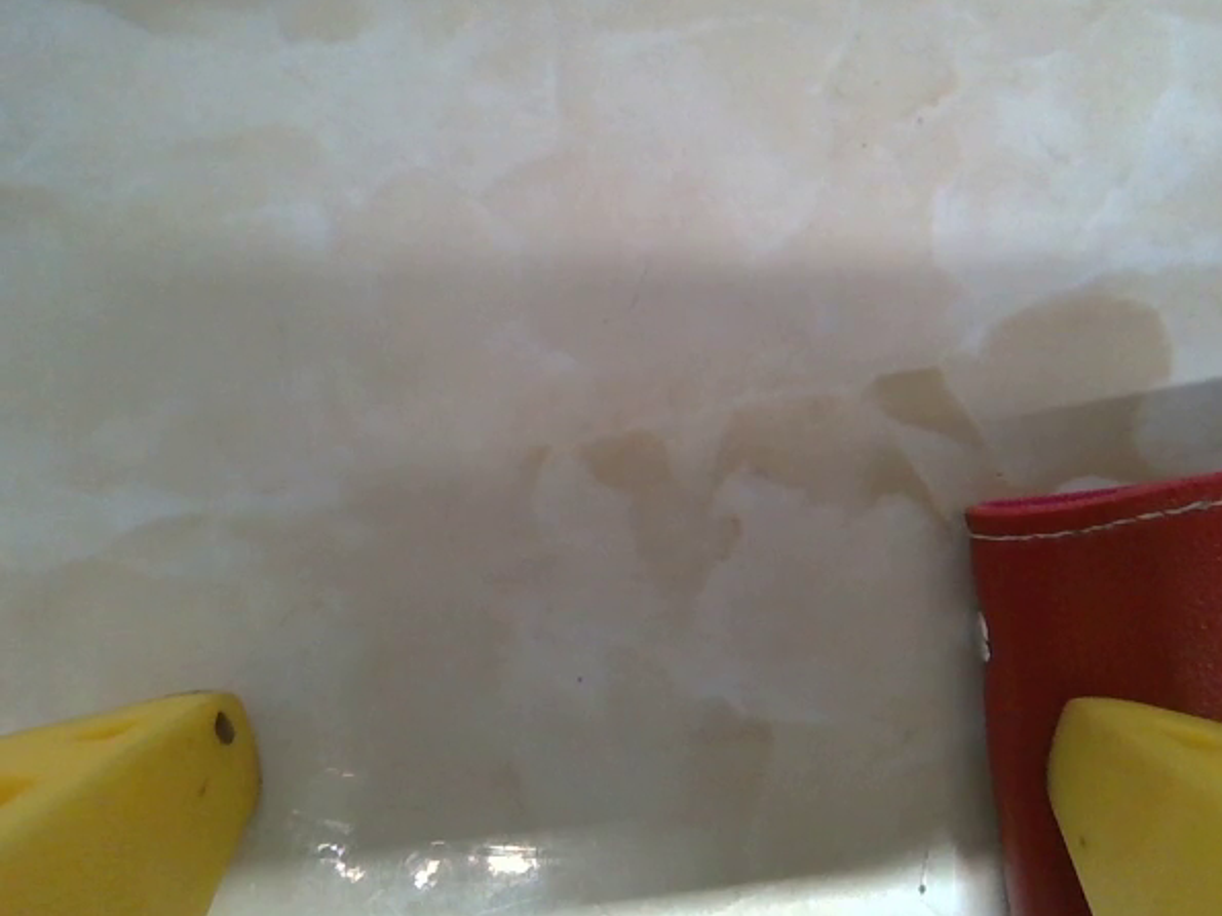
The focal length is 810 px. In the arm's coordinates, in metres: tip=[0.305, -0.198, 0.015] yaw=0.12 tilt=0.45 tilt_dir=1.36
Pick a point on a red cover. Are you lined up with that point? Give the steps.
Red cover: at (1151, 596)
Spot straight below the gripper: (645, 719)
Error right in the picture ~ 0.057 m
Error up in the picture ~ 0.016 m
Picture right, in the arm's axes = (cos(yaw), sin(yaw)) = (cos(0.12), sin(0.12)) = (0.993, 0.120)
Picture up, in the arm's axes = (-sin(yaw), cos(yaw)) = (-0.120, 0.993)
Move = error right * picture right + error up * picture up = 0.057 * (0.993, 0.120) + 0.016 * (-0.120, 0.993) = (0.055, 0.023) m
New position = tip + move = (0.305, -0.198) + (0.055, 0.023) = (0.360, -0.175) m
Length of the move = sqrt(0.055**2 + 0.023**2) = 0.060 m
Lined up (within 0.02 m)? 0.060 >= 0.02, so no
